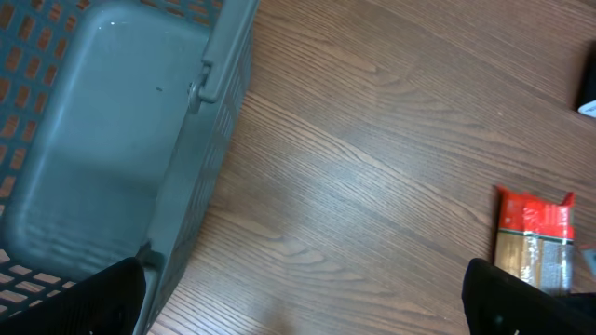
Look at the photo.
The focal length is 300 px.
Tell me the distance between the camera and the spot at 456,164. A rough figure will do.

45 centimeters

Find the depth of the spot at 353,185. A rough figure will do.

44 centimeters

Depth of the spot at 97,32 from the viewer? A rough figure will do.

41 centimeters

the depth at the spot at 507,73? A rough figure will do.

46 centimeters

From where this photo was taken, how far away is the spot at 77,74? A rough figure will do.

41 centimeters

